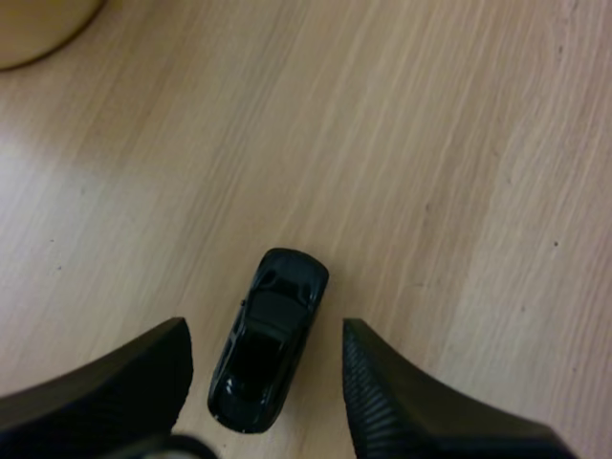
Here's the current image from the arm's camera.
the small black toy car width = 28 millimetres
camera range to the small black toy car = 136 millimetres
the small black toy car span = 70 millimetres
